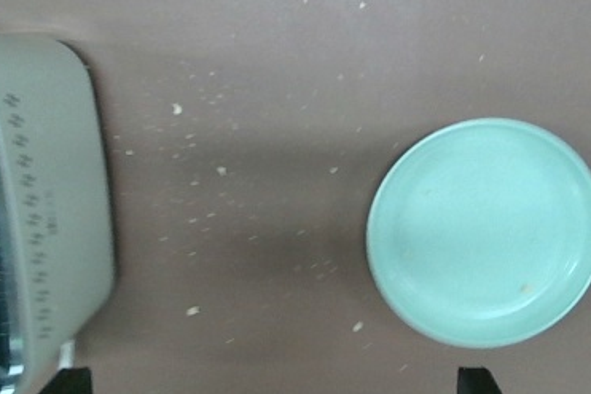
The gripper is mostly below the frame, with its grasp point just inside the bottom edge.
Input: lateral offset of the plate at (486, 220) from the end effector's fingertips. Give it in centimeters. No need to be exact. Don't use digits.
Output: sixteen centimetres to the right
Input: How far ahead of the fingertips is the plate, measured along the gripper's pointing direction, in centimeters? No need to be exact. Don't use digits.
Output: thirty-seven centimetres
